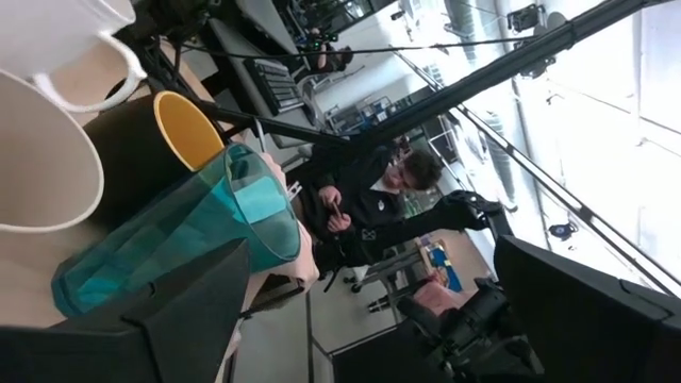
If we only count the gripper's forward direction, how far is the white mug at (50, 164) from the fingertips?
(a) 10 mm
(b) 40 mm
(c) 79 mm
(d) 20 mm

c

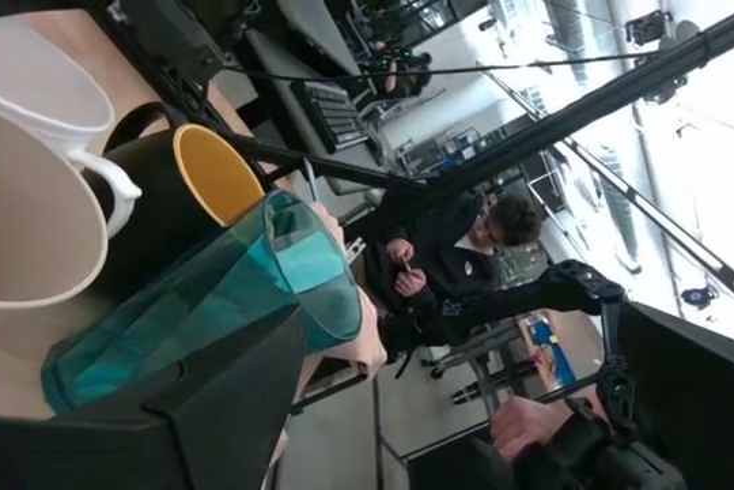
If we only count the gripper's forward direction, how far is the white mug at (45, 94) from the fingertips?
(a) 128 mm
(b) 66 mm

a

